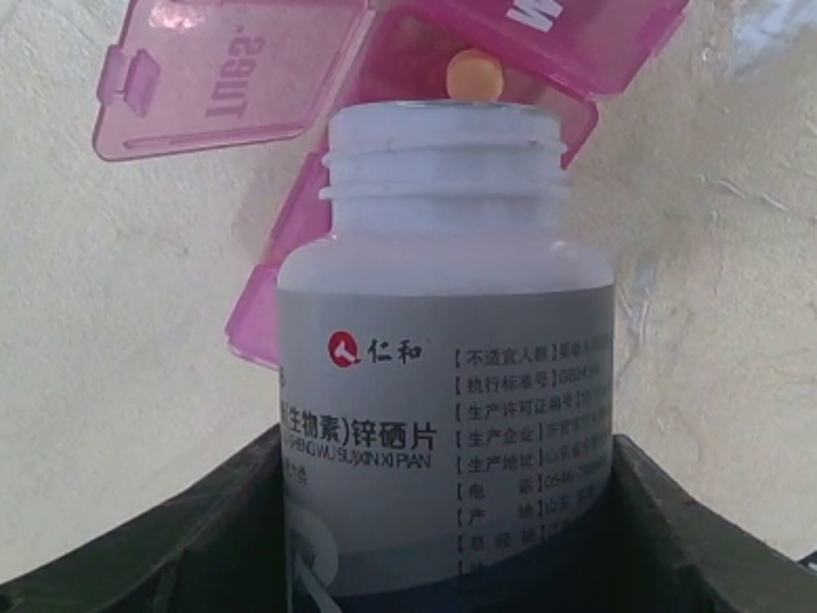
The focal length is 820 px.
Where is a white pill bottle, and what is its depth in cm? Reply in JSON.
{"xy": [446, 326], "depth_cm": 10.1}
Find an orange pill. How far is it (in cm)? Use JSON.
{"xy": [473, 74], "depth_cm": 13.6}
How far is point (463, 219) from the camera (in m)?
0.107
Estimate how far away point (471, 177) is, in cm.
10.6
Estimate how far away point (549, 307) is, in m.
0.105
